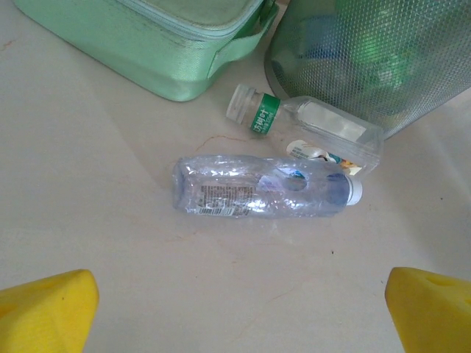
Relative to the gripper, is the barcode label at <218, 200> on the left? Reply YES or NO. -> YES
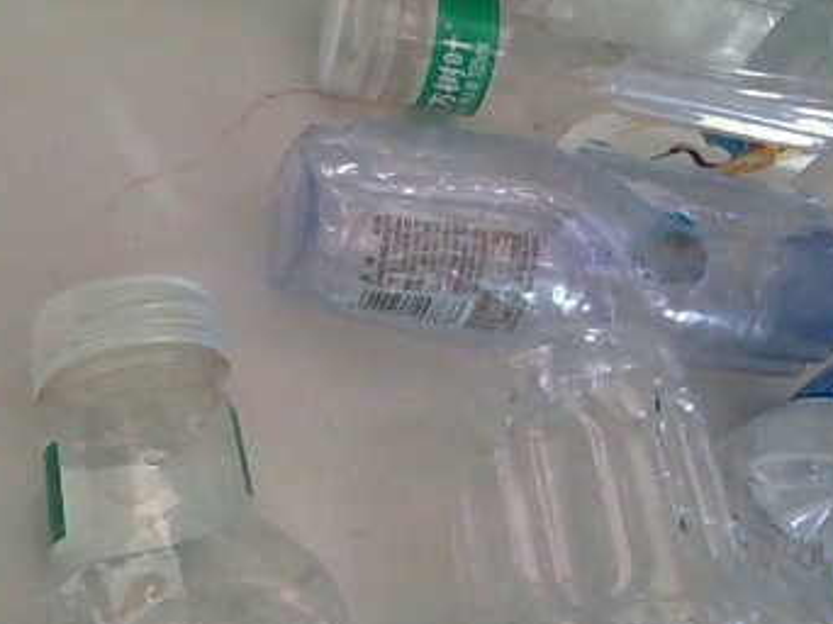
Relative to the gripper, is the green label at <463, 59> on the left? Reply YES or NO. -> NO
